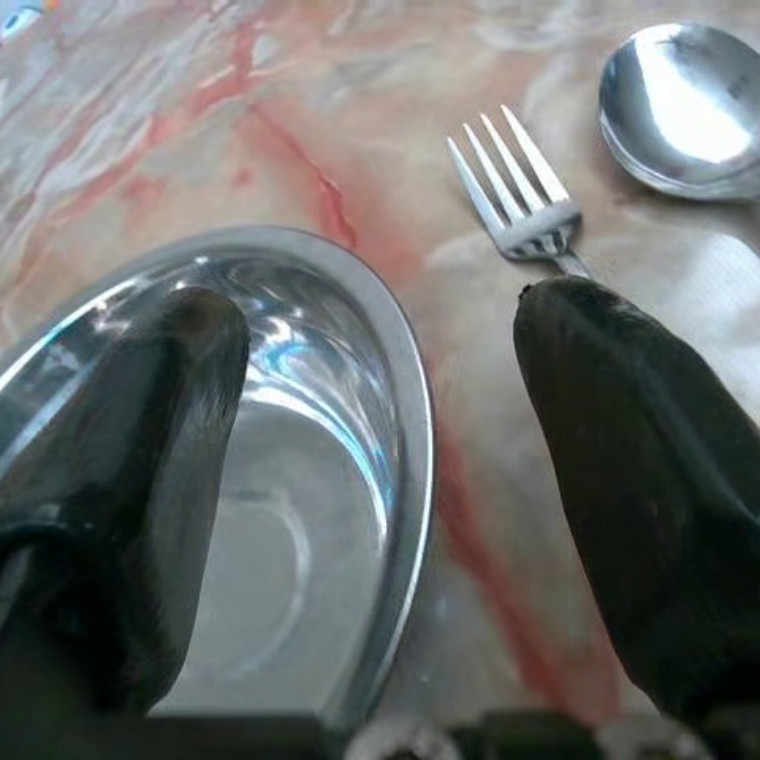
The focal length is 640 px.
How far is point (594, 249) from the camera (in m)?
0.16
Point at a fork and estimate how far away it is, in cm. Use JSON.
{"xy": [532, 230], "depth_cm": 17.2}
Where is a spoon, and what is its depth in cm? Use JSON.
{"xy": [694, 110], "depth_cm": 14.9}
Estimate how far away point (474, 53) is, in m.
0.24
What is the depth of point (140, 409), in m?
0.06
